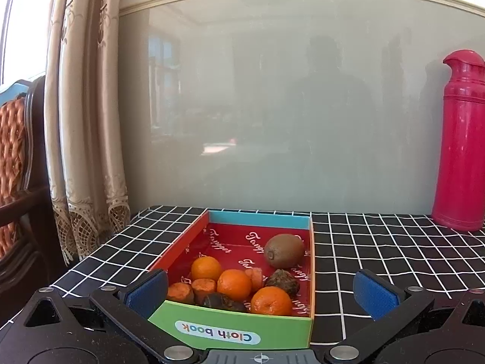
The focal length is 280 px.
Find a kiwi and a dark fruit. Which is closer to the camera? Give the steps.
Kiwi: pixel (283, 251), depth ≈ 36.5 cm
Dark fruit: pixel (281, 279), depth ≈ 31.5 cm
Compare the depths: 31.5 < 36.5
Closer to the camera: dark fruit
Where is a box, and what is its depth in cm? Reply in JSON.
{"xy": [235, 238], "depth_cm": 44.8}
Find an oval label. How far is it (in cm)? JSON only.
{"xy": [189, 328], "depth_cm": 22.5}
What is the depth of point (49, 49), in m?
0.455
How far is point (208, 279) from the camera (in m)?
0.320
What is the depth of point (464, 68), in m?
0.415
